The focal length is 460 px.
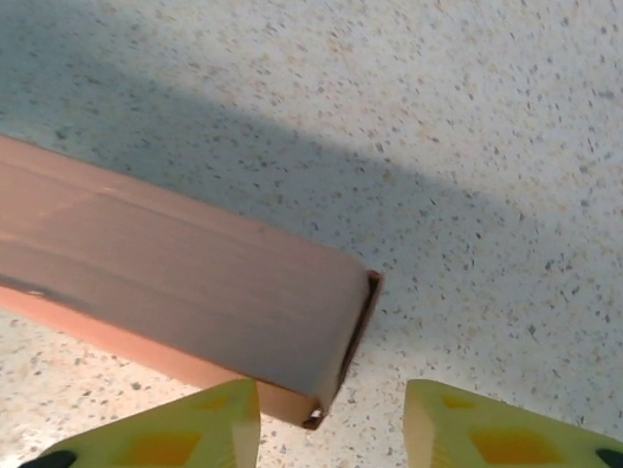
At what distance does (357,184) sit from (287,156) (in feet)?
0.126

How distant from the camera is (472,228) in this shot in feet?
0.721

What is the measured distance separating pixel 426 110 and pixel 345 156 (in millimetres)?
49

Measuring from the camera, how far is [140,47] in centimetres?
25.7

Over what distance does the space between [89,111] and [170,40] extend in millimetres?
59

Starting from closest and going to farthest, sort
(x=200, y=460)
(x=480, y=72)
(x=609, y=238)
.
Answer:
(x=200, y=460) → (x=609, y=238) → (x=480, y=72)

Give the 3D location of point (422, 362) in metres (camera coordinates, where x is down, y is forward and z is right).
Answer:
(0.058, 0.207, 0.050)

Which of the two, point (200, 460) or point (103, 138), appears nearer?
point (200, 460)

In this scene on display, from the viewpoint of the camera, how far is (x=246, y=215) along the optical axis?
229 millimetres

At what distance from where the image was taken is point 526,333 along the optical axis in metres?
0.207

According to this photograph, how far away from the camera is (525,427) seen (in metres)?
0.070

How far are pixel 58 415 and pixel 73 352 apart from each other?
0.028 metres

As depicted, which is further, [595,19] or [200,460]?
[595,19]

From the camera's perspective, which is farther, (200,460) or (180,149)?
(180,149)

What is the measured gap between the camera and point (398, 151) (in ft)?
0.760

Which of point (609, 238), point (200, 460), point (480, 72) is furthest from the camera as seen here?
point (480, 72)

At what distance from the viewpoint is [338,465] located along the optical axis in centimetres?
19.9

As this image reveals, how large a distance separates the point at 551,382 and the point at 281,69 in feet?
0.662

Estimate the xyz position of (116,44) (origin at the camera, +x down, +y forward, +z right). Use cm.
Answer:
(-10.6, 25.8, -10.9)

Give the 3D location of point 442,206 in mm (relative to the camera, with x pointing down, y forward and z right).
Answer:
(-14, 223, 64)

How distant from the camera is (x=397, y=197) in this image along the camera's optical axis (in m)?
0.226

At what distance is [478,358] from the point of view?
0.674ft

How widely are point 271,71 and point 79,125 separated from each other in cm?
10.6
